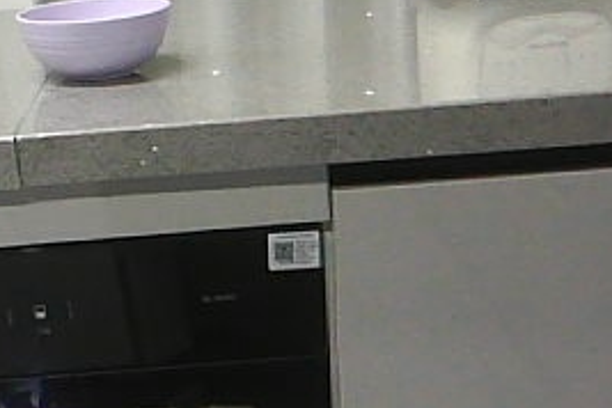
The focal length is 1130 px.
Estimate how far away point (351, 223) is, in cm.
84.4
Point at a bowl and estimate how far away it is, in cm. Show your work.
Position in the image: (90, 37)
Edge pixels: (24, 37), (161, 37)
Apparent size = 161 − 24 = 137 px
True size ≈ 11.7 cm
Distance from the camera = focal length × true size ÷ apparent size = 1130 × 11.7 ÷ 137 = 96.5 cm
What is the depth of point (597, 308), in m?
0.893
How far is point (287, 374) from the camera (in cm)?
88.6
